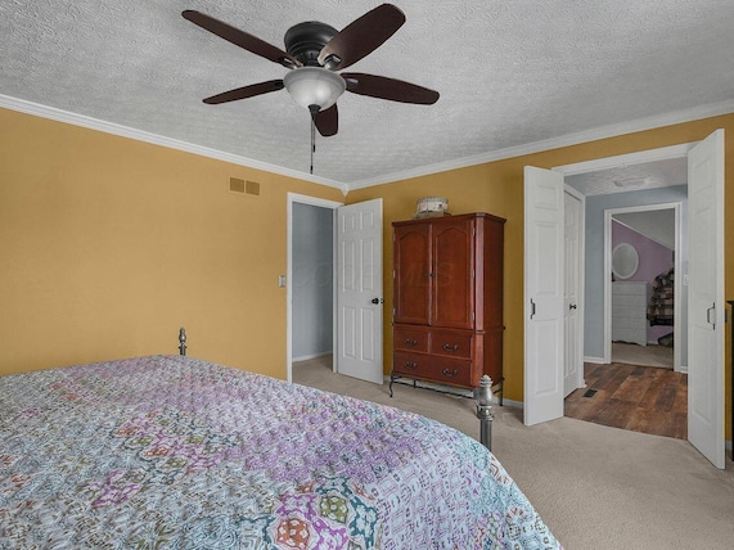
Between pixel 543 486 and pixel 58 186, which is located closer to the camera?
pixel 543 486

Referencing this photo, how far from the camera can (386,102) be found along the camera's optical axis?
2674mm

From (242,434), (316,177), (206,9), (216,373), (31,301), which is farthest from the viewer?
(316,177)

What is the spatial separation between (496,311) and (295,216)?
3.49 metres

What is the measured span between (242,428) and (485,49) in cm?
215

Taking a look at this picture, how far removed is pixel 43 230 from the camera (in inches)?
112

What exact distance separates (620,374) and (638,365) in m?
0.72

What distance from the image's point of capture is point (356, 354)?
480 centimetres

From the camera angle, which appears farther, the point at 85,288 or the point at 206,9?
the point at 85,288

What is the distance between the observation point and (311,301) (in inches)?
243

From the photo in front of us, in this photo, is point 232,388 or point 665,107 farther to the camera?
point 665,107

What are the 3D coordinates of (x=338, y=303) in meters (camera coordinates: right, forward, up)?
(-0.36, 5.00, -0.37)

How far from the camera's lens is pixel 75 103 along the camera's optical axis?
276 centimetres

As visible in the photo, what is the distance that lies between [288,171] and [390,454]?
12.5 feet

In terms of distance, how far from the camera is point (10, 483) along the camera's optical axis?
3.24 ft

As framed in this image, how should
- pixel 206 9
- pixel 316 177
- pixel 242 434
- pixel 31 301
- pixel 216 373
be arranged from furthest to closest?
pixel 316 177
pixel 31 301
pixel 216 373
pixel 206 9
pixel 242 434

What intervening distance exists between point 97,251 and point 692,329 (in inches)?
179

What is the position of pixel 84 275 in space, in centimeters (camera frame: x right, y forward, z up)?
(-217, 303, 0)

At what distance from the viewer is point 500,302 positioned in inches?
150

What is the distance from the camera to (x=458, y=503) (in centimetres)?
115

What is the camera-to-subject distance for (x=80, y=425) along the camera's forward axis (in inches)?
54.2

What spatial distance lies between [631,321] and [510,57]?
21.2 feet

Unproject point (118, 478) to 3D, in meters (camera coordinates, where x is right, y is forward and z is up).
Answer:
(-0.63, 1.01, -0.52)
